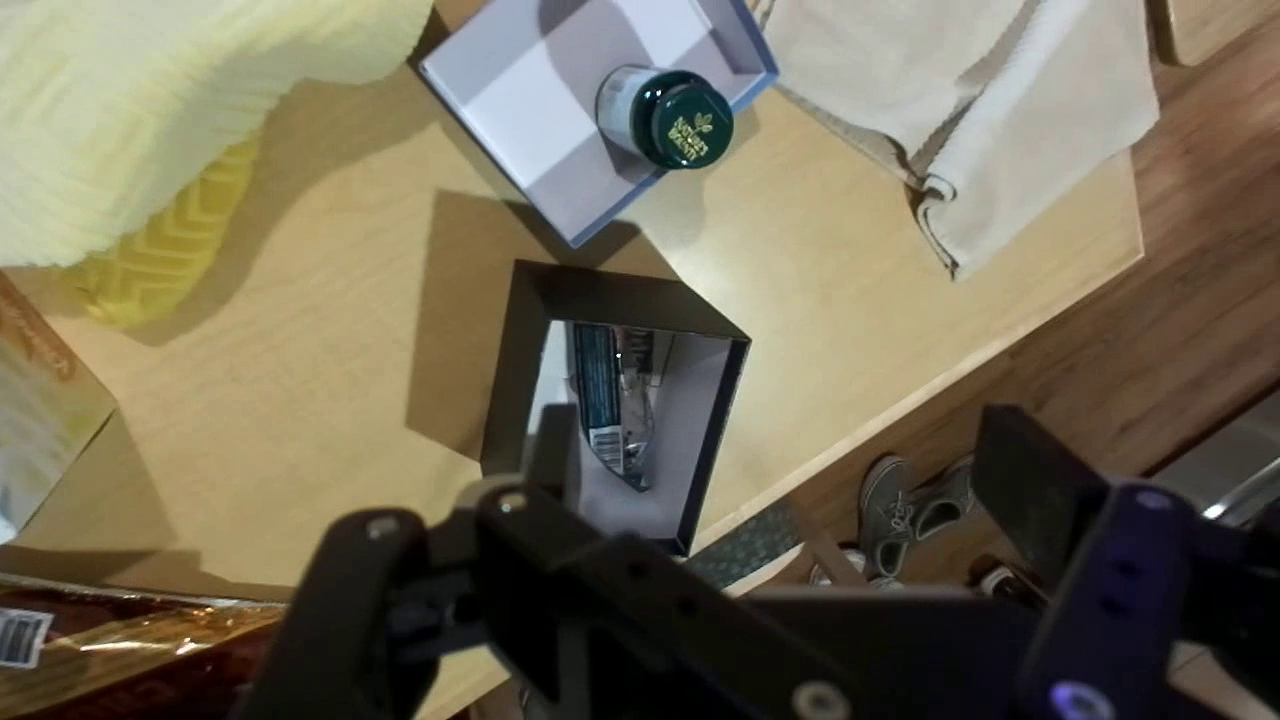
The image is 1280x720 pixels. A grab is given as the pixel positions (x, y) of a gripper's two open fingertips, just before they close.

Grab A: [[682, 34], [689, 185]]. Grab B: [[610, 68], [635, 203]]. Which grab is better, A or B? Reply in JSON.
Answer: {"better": "A", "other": "slips"}

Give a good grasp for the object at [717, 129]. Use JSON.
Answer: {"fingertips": [[650, 182], [689, 48]]}

